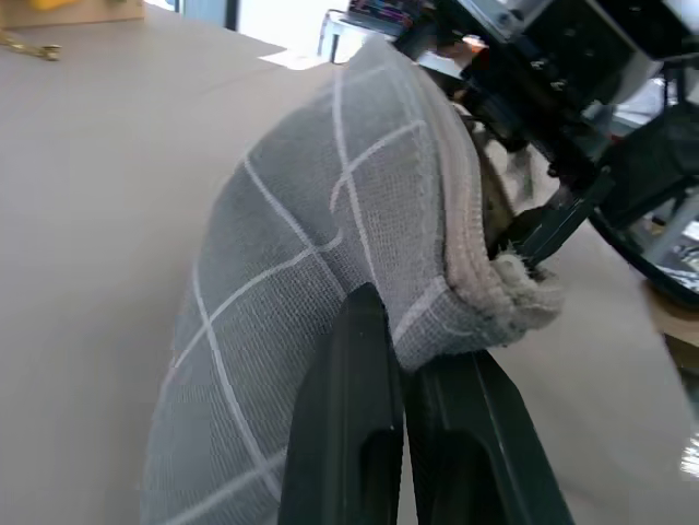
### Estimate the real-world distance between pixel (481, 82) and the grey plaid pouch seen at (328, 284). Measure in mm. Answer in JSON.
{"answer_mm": 114}

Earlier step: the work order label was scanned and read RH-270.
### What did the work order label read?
The work order label read RH-270.

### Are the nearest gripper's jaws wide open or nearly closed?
Nearly closed

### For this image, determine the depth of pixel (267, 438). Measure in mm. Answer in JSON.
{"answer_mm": 82}

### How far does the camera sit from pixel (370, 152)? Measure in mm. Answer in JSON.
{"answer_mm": 95}

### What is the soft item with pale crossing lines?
It looks like a grey cloth, such as a towel, with a pale grid pattern.

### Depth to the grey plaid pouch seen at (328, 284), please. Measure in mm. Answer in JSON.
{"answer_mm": 96}

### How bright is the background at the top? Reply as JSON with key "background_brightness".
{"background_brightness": "very bright, overexposed in places"}

